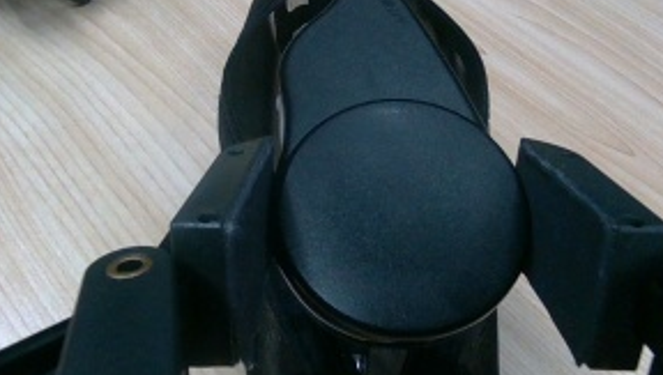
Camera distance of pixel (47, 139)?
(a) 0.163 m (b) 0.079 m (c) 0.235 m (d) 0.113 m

(c) 0.235 m

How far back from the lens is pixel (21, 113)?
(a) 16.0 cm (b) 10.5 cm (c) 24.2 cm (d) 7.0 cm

(c) 24.2 cm

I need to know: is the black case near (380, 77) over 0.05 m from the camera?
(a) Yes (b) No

(a) Yes

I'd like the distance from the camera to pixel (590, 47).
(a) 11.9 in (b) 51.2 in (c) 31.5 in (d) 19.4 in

(a) 11.9 in

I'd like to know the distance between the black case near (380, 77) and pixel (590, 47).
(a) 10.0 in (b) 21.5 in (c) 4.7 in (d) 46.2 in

(a) 10.0 in

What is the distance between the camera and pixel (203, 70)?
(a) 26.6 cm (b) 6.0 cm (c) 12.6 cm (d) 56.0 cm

(a) 26.6 cm

